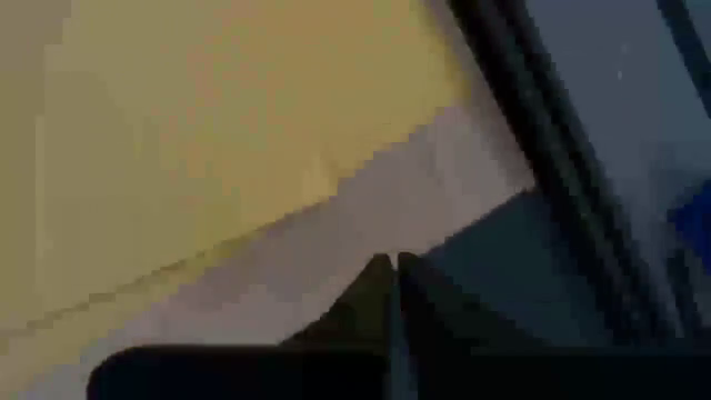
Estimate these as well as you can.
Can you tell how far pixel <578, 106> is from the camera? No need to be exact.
8 inches.
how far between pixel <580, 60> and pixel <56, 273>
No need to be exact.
11 inches.
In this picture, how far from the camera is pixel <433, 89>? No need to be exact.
7 inches.
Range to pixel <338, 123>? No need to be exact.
7 inches.
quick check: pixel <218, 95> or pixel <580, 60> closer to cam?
Pixel <218, 95>.
